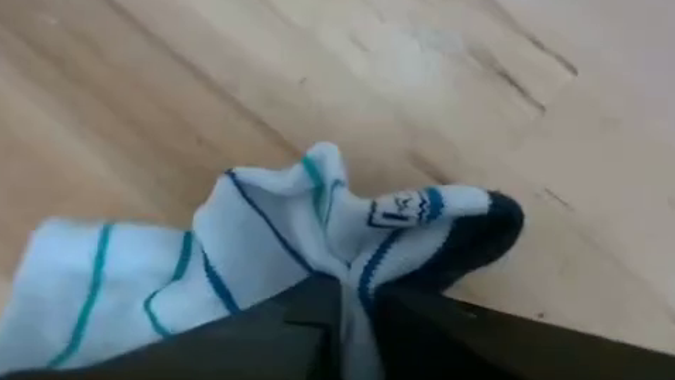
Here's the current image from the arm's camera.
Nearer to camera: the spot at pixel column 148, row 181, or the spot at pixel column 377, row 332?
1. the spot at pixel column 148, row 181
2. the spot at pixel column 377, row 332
2
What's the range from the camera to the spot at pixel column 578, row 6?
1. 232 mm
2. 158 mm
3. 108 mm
3
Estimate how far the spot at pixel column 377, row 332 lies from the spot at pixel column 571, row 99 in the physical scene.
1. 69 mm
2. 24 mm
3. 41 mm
1
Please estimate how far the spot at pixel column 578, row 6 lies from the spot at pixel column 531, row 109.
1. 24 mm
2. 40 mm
1
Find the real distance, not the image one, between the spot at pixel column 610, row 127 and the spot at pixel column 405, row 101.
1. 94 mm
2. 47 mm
2
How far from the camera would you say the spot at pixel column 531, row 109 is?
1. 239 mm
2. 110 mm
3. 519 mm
2
